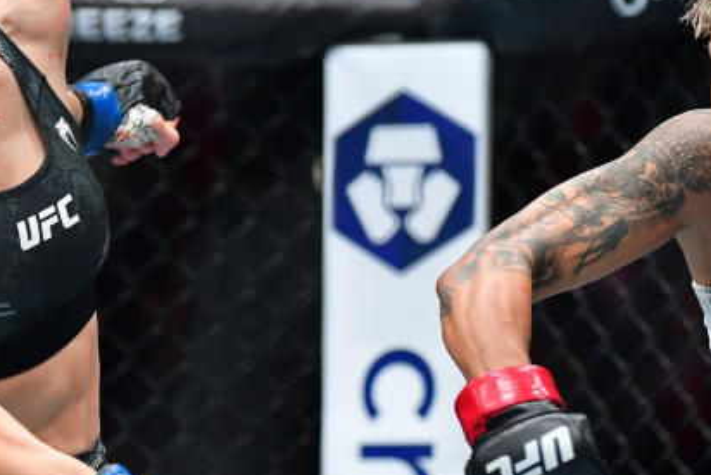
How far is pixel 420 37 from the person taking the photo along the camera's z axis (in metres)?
5.57

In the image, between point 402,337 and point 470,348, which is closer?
point 470,348

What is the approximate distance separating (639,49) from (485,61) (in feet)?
1.90

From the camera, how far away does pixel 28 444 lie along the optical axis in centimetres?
349

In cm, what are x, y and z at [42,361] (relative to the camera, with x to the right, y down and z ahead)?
(-32, 13, 401)

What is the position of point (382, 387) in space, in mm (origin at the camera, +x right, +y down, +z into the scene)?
(37, 206, 5452)

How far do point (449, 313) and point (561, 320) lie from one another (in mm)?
2045

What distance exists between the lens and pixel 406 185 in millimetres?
5445

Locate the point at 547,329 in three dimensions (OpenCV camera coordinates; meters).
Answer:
(0.28, 0.13, 5.80)

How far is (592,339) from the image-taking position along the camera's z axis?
574 cm

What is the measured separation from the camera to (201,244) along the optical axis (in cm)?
584

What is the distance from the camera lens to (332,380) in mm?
5480

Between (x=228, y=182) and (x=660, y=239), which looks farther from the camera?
(x=228, y=182)

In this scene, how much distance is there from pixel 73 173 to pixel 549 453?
0.87 meters

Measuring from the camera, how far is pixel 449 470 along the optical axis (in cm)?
540

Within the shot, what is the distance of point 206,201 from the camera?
5881 millimetres

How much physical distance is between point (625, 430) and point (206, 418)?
2.00 ft

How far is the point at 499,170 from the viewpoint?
18.9 feet

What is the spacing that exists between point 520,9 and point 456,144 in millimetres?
206

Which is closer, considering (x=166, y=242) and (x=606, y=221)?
(x=606, y=221)

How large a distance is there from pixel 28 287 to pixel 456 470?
5.22ft
